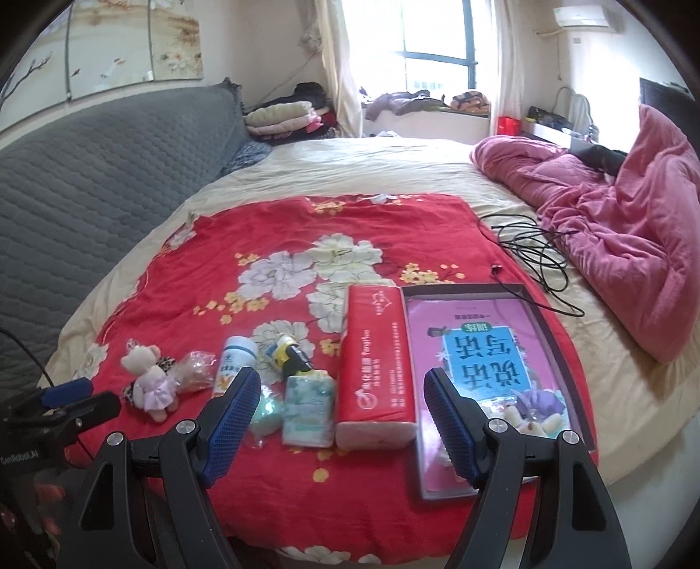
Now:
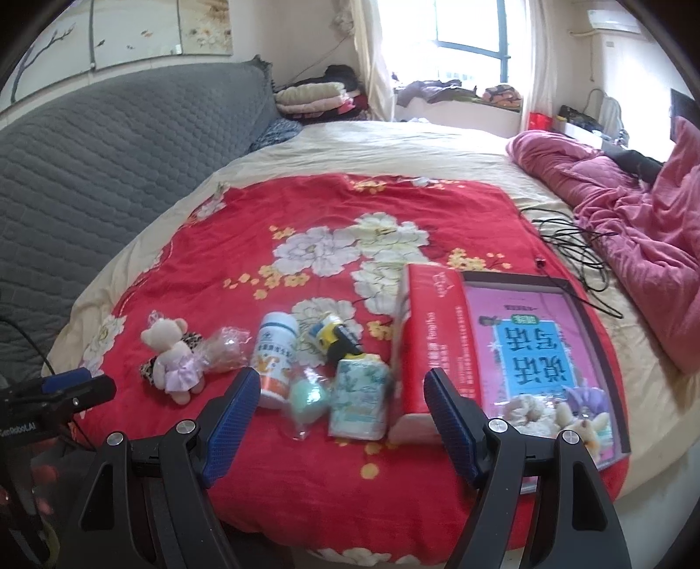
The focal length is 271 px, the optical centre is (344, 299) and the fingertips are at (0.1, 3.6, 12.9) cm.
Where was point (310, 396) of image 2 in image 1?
[264, 410]
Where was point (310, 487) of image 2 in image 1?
[268, 490]
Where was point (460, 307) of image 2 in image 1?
[396, 323]
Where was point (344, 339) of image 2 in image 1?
[296, 357]
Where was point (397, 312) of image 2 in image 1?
[341, 330]
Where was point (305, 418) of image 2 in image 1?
[261, 429]
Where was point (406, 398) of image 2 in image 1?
[340, 410]
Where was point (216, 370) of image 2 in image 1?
[187, 390]
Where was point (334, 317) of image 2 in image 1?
[287, 338]
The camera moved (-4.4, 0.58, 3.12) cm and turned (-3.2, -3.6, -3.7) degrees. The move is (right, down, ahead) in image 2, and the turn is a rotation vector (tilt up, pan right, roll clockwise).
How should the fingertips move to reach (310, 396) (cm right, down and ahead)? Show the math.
In image 1: (264, 410)
Lens distortion: too large to triangulate
Depth ≈ 25.2 cm
Right of the camera ≈ -3.3 cm
Down from the camera ≈ 9.5 cm
From the fingertips = (right, down, depth) − fingertips = (-3.3, 9.5, 25.2) − (0.1, 3.6, 12.9) = (-3.4, 5.9, 12.3) cm
Would closing now pinch that exact spot? no
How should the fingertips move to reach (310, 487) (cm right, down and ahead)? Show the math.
In image 1: (268, 490)
Lens distortion: too large to triangulate
Depth ≈ 20.6 cm
Right of the camera ≈ -3.2 cm
Down from the camera ≈ 17.5 cm
From the fingertips = (right, down, depth) − fingertips = (-3.2, 17.5, 20.6) − (0.1, 3.6, 12.9) = (-3.3, 13.9, 7.7) cm
Would closing now pinch that exact spot? no
